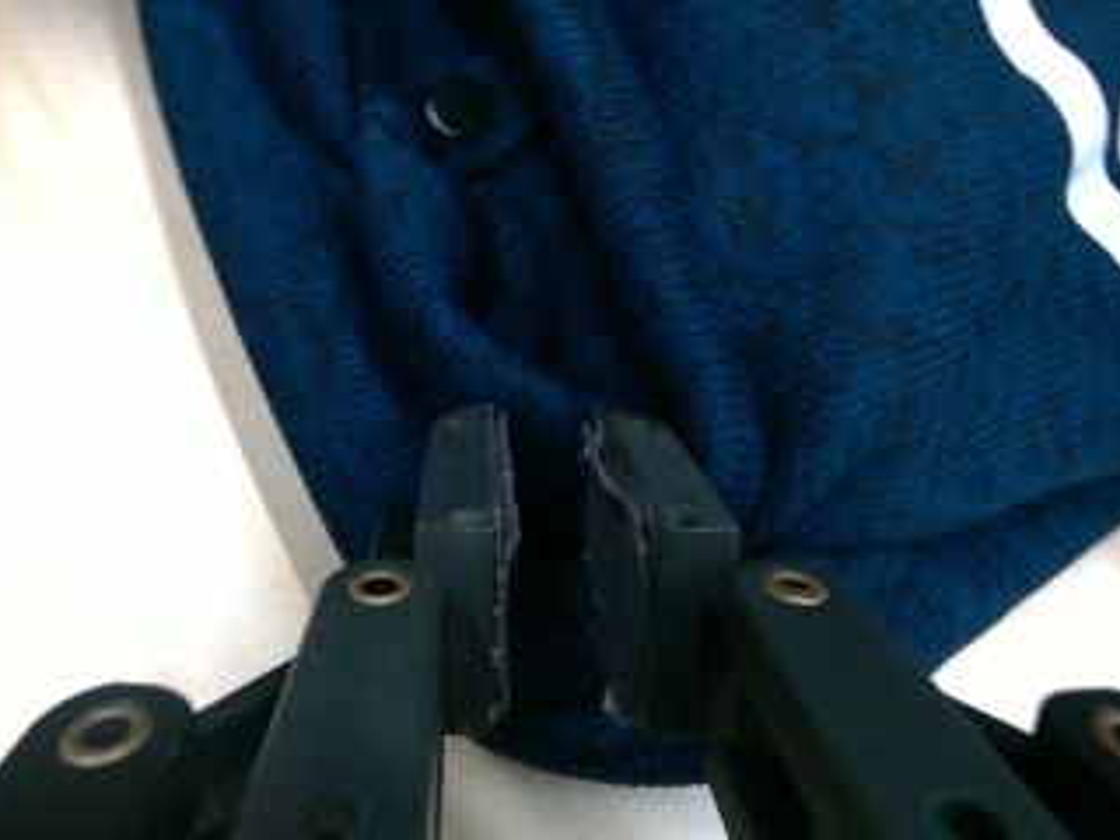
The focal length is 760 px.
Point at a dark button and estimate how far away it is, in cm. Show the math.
Position in the image: (463, 106)
Edges: (425, 108), (495, 108)
Size in the image = 495 − 425 = 70 px
Real size ≈ 1.1 cm
Distance = focal length × real size ÷ size in the image = 760 × 1.1 ÷ 70 = 11.9 cm
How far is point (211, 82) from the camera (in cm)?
12.3
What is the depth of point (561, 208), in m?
0.11
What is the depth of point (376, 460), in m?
0.10
